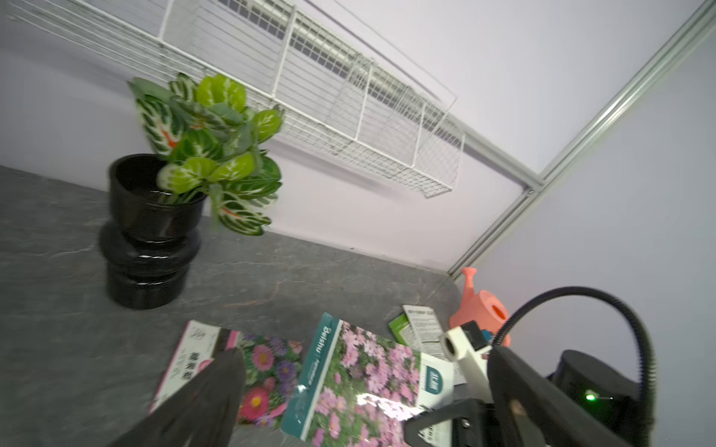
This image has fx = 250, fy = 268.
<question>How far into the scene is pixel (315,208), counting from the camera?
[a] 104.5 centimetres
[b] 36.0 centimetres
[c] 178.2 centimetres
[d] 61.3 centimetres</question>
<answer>[d] 61.3 centimetres</answer>
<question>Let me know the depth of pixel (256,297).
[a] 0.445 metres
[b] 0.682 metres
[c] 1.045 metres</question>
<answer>[a] 0.445 metres</answer>
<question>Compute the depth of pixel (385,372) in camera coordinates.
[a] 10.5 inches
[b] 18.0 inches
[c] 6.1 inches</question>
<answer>[a] 10.5 inches</answer>
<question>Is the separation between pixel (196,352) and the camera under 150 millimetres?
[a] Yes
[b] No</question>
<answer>[b] No</answer>
